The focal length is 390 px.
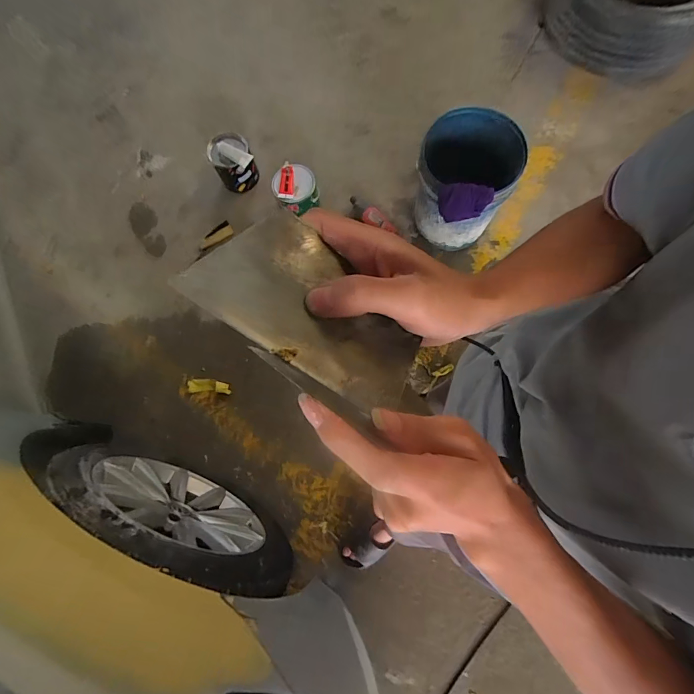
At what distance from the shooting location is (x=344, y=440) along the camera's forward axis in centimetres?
15.9

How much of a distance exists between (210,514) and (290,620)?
0.43 meters

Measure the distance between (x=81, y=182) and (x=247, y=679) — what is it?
1755mm

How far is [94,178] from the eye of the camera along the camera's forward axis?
1559mm

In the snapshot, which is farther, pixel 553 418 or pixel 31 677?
pixel 31 677

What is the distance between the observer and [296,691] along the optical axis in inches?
24.74

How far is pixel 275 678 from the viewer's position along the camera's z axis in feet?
2.01

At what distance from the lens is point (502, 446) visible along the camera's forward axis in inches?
16.45

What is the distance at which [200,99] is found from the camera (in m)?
1.70

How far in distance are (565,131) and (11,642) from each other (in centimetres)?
213.4

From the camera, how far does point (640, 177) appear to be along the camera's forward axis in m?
0.28

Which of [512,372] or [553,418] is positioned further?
[512,372]

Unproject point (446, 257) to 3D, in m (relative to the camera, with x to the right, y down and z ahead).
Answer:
(0.380, -0.339, 1.469)

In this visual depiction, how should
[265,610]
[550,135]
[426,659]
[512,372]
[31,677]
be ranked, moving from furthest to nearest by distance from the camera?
[550,135] > [426,659] > [265,610] > [31,677] > [512,372]

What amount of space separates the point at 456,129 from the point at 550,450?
116.9cm

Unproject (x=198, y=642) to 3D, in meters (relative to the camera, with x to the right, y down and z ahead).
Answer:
(-0.227, 0.453, 0.591)

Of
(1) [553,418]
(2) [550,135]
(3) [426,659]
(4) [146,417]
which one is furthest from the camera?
(2) [550,135]

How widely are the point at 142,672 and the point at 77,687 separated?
7.5 cm

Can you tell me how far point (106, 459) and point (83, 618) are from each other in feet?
1.68

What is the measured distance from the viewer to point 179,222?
5.705 feet

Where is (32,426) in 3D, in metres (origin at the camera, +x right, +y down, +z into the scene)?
(-0.836, 0.210, 1.026)

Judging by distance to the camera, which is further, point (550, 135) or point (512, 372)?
point (550, 135)

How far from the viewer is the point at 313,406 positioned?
6.49 inches
